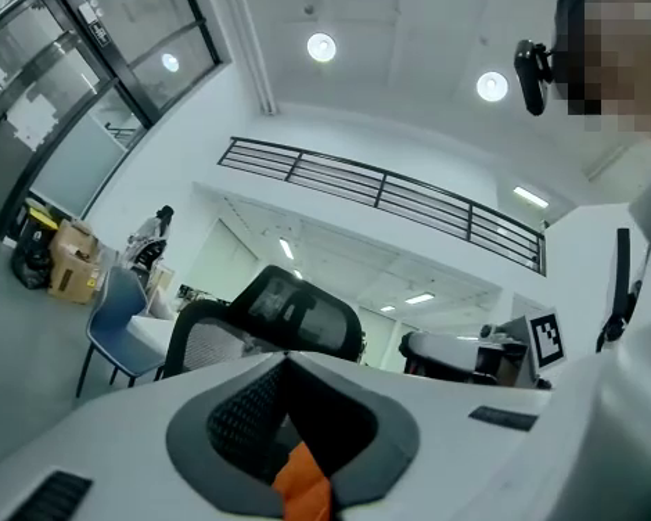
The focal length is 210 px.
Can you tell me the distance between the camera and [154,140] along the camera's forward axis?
212.8 centimetres

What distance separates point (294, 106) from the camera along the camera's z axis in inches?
148.00

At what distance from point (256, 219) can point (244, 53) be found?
11.435 ft

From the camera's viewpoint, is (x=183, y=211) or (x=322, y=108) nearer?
(x=183, y=211)

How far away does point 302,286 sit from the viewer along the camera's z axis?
54.9 centimetres

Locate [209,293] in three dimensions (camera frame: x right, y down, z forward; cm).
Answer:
(-319.5, 96.6, 527.1)

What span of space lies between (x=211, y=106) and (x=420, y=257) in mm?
4244

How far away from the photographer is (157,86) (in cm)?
191.5

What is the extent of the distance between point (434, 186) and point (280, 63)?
426.3 centimetres

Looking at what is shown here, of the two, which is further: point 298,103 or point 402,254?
point 298,103

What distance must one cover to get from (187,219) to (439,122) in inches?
209.74

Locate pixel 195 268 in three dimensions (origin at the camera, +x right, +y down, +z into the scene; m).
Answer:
(-3.040, 0.225, 4.364)

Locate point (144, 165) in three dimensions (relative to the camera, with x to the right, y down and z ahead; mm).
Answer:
(-2581, -1363, 2155)

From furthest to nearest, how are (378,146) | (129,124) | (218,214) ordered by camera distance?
(218,214) → (378,146) → (129,124)

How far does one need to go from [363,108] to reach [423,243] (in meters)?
2.88

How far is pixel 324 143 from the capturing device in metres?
3.63

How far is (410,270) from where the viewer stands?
3.88 meters

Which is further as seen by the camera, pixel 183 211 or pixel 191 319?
pixel 183 211

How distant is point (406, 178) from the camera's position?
10.661 ft

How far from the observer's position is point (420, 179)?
3.36 meters

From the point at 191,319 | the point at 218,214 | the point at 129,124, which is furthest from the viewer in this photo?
the point at 218,214

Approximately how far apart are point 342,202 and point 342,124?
2.13 m

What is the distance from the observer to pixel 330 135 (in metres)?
3.71
